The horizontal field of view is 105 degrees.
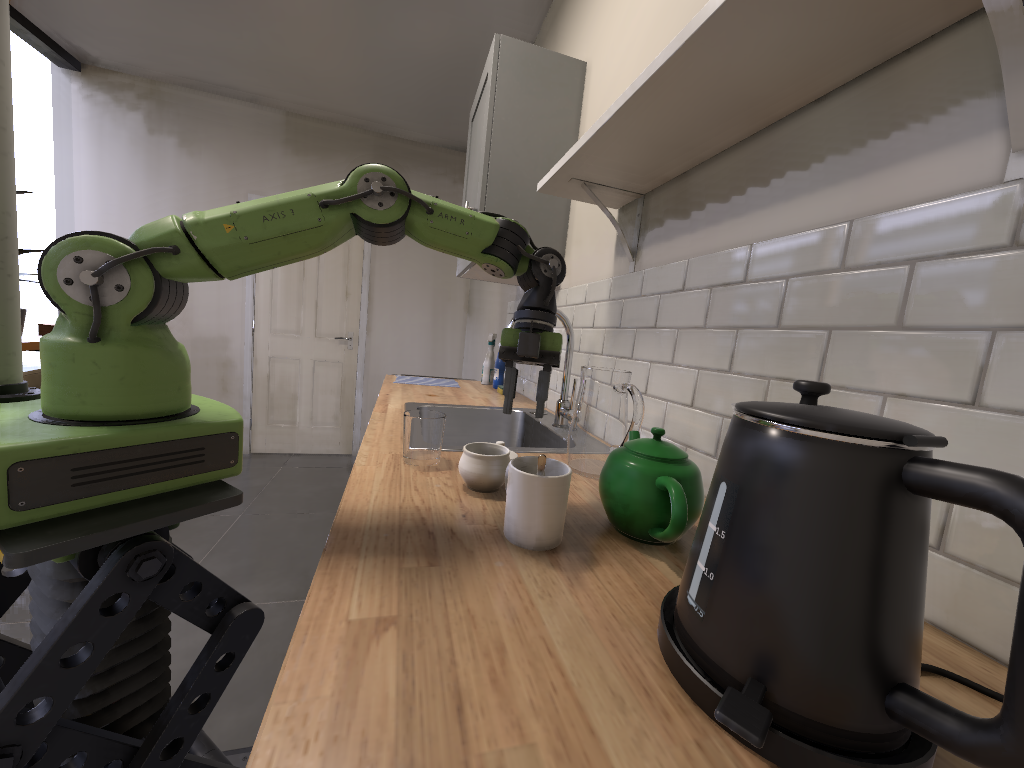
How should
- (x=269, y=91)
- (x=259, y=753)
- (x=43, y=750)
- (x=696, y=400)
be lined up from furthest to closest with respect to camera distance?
(x=269, y=91)
(x=696, y=400)
(x=43, y=750)
(x=259, y=753)

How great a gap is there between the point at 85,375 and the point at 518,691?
0.54 metres

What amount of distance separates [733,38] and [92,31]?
369.4 centimetres

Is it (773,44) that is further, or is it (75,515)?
(773,44)

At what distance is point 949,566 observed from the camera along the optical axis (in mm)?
397

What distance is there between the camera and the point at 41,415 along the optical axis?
1.442ft

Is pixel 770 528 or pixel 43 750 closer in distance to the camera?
pixel 770 528

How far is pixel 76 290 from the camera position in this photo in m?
0.42

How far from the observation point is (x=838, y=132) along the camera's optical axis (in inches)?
21.07

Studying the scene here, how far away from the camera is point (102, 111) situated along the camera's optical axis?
105.96 inches

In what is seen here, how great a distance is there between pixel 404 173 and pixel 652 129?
309.8 cm

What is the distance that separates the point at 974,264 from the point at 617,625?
506 mm

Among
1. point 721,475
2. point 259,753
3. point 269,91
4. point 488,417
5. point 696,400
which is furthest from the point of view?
point 269,91

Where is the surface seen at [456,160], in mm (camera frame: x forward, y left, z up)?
(3343, 475, 1914)

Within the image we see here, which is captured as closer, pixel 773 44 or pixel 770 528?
pixel 770 528

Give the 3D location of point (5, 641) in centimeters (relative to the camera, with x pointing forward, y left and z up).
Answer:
(48.8, 63.3, -32.2)

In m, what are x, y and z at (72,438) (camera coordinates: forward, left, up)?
(0.387, 0.436, -0.054)

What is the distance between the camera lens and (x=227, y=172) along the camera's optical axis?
9.602ft

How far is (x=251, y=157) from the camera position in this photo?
9.690 feet

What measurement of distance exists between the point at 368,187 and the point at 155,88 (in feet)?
12.14

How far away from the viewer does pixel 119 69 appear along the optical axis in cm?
265.9

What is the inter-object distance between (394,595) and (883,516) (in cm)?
38.2

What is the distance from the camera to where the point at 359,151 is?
10.300 feet
